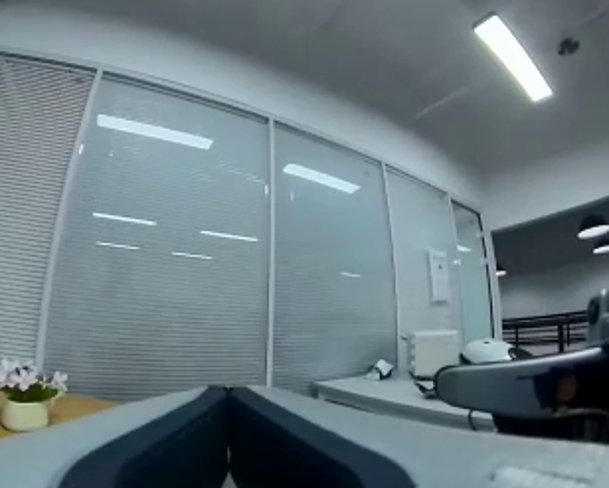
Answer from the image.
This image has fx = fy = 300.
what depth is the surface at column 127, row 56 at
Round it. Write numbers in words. Four feet
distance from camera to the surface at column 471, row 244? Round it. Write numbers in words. Eleven feet
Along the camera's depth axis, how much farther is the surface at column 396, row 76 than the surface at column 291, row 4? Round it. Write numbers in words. Three feet
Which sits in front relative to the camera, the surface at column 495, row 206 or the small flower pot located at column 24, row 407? The small flower pot located at column 24, row 407
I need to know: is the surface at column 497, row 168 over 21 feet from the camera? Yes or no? No
